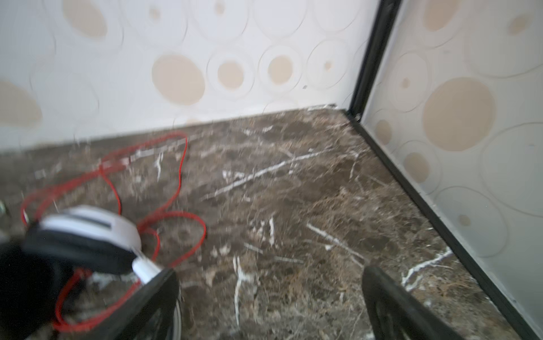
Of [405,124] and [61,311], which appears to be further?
[405,124]

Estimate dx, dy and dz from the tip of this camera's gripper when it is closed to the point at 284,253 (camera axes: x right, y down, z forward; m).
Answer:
(0.019, 0.060, 0.167)

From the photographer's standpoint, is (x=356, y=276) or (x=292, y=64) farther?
(x=292, y=64)

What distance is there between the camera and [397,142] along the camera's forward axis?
419mm

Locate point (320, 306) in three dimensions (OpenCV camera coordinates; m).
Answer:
(0.058, 0.152, 0.221)

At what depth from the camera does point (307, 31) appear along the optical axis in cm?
38.9

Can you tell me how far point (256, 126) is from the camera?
1.488 ft

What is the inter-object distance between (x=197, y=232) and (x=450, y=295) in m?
0.330

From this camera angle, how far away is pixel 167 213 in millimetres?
308

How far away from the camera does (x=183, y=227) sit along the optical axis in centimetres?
29.2

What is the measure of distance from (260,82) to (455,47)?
0.341 meters

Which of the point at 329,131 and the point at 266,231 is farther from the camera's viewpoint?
the point at 329,131

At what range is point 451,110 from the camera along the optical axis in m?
0.302

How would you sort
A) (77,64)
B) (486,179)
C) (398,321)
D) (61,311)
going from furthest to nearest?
(77,64) > (486,179) > (61,311) > (398,321)

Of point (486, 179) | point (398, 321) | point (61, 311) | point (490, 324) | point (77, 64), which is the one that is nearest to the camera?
point (398, 321)

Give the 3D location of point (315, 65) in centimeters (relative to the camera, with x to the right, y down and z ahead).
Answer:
(10.2, -22.0, 43.8)

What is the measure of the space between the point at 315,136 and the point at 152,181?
33.7 centimetres

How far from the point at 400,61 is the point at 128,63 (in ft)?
1.768

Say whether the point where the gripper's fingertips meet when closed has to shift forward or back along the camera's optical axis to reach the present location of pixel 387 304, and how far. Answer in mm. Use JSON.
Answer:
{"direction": "back", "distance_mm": 19}

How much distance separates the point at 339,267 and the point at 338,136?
25.7 cm

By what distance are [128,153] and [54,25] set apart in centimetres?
22.1

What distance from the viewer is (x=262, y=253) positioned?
0.263 m

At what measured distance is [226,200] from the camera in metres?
0.321

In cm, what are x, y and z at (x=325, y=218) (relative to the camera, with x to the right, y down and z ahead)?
(8.3, 7.4, 29.3)

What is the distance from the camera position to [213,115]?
47.3 centimetres

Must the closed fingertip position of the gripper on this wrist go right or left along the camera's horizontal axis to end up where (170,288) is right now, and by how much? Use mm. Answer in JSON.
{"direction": "left", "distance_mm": 46}

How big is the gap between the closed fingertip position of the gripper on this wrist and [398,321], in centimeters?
5.4
